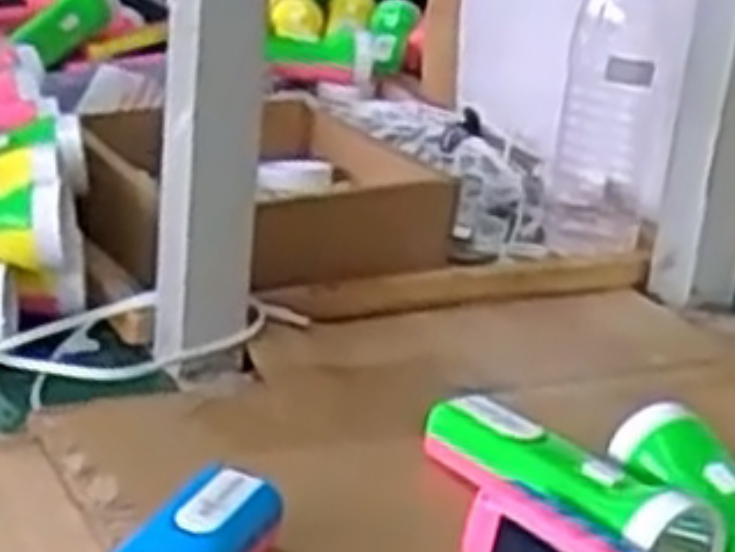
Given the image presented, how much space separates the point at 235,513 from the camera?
0.712m

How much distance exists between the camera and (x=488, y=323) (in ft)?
3.475

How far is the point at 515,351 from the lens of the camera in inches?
40.37

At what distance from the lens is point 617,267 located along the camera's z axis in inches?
44.75

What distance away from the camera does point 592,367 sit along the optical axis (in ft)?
3.331

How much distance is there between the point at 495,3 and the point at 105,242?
465 millimetres

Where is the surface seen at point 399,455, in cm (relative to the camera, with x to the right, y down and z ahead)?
(1.7, 9.5, 85.0)

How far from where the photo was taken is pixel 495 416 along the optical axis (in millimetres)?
852

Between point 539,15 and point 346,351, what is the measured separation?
1.446 feet

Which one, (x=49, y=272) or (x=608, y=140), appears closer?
(x=49, y=272)

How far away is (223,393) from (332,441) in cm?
8.3

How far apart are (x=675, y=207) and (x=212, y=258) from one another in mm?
375

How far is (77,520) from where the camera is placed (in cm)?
76.0

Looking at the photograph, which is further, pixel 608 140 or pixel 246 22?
pixel 608 140

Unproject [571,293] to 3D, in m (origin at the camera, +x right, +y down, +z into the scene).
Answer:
(0.137, 0.012, 1.099)

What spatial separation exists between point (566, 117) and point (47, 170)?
16.86 inches

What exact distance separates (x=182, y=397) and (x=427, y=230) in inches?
10.70

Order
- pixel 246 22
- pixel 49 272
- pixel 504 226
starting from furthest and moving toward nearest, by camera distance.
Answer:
pixel 504 226
pixel 49 272
pixel 246 22

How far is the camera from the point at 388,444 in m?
0.860

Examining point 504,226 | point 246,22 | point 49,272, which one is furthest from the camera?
point 504,226

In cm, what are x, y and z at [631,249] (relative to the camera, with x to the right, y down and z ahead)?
(18.7, -1.8, 115.8)

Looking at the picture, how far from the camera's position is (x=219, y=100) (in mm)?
880
